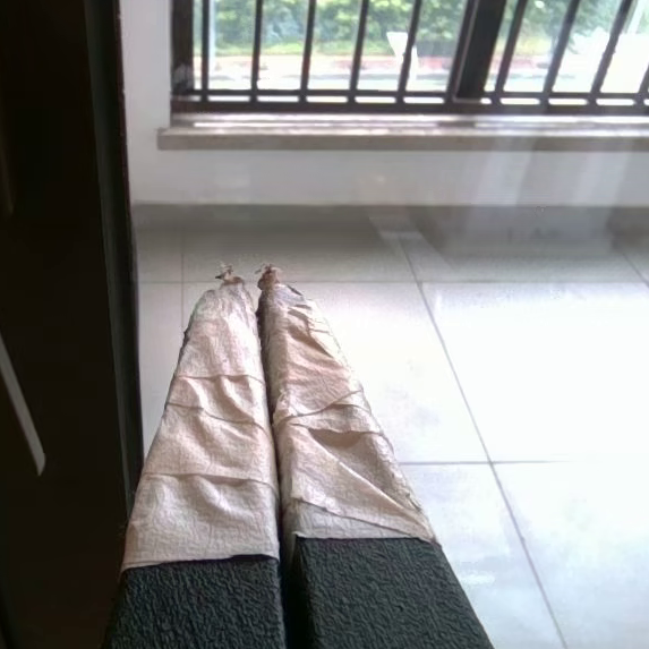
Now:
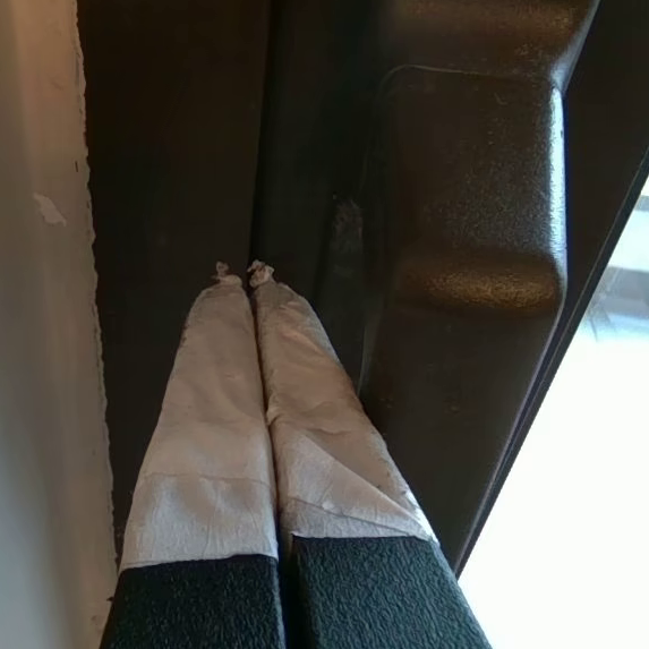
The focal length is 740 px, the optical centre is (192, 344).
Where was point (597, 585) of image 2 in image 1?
[511, 548]
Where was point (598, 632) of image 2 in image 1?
[514, 591]
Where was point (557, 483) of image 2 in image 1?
[472, 458]
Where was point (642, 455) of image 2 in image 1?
[548, 429]
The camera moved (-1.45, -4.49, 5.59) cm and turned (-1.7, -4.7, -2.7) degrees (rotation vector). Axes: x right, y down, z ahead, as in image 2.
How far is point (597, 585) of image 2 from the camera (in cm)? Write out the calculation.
In image 1: (511, 548)
Lens distortion: small
With the camera's turn undone = (511, 548) rotated by (1.7, 4.7, 2.7) degrees = (573, 549)
Shift in y = 549 - 585 = -36 px
Pixels from centre = 549 - 344 = 205 px
Depth = (focal length * move down - pixels from centre * move ahead) / shift = (740 * (-4.49) - 205 * 5.59) / (-36) = (-3322.6 - 1145.95) / (-36) = -4468.55 / (-36) = 124.1 cm
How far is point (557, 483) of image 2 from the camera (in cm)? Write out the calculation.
In image 1: (472, 458)
Lens distortion: small
With the camera's turn undone = (472, 458) rotated by (1.7, 4.7, 2.7) degrees = (537, 454)
Shift in y = 454 - 483 = -29 px
Pixels from centre = 454 - 344 = 110 px
Depth = (focal length * move down - pixels from centre * move ahead) / shift = (740 * (-4.49) - 110 * 5.59) / (-29) = (-3322.6 - 614.9) / (-29) = -3937.5 / (-29) = 135.8 cm
